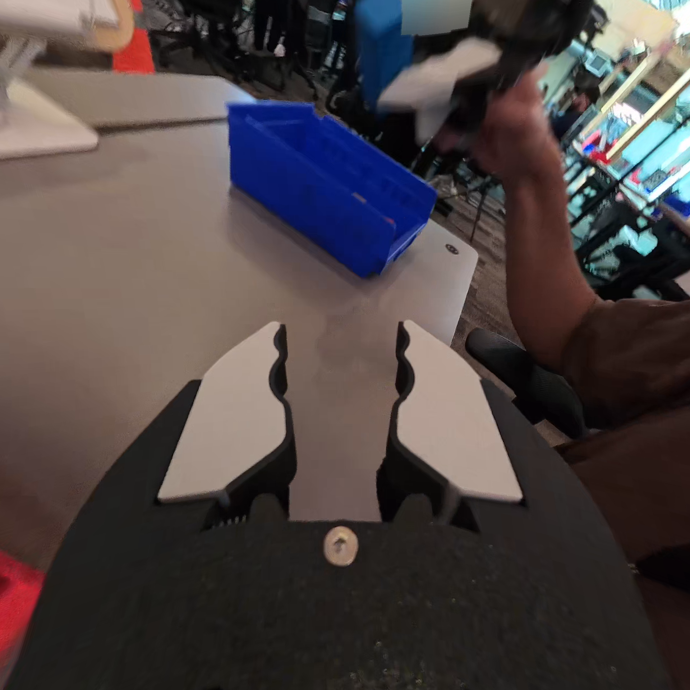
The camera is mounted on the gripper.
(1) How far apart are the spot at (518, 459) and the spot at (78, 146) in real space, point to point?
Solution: 56.1 centimetres
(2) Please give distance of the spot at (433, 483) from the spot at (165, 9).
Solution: Around 445.4 centimetres, point to point.
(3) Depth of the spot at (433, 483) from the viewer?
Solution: Looks like 6.4 centimetres.
